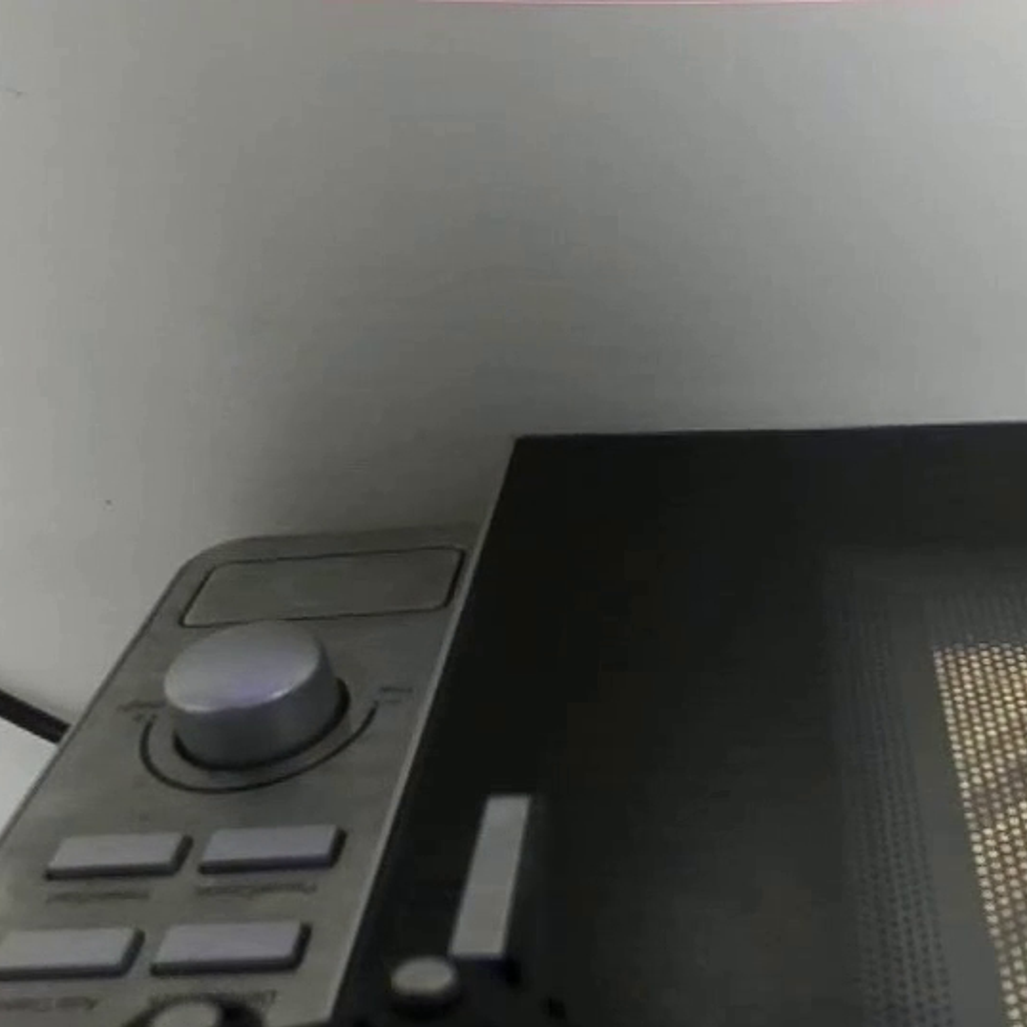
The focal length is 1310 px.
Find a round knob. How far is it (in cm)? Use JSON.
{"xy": [254, 693], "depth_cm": 23.7}
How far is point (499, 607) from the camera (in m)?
0.25
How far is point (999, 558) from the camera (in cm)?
24.7
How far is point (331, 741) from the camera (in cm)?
24.0
